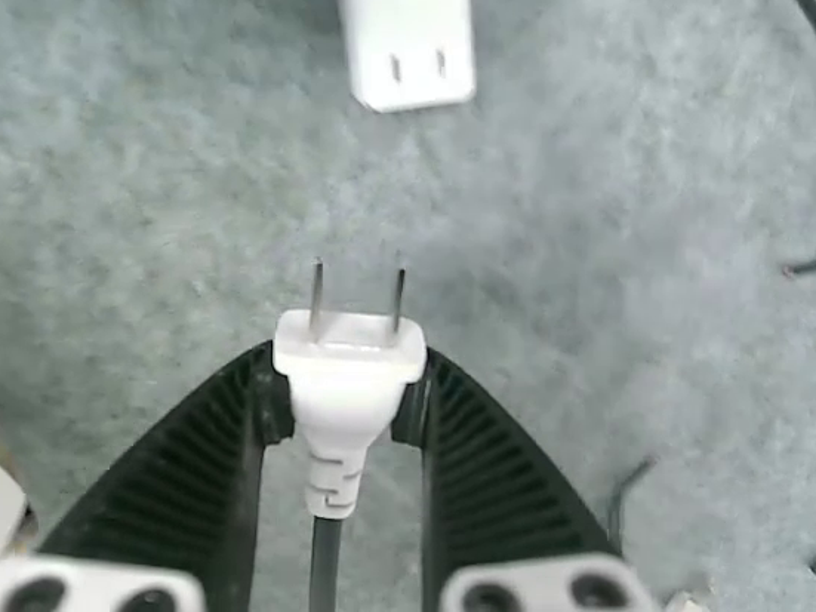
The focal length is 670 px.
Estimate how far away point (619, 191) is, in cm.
21.1
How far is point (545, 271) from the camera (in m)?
0.217
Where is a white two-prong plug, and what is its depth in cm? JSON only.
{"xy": [348, 363], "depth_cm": 11.5}
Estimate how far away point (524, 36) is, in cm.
19.0
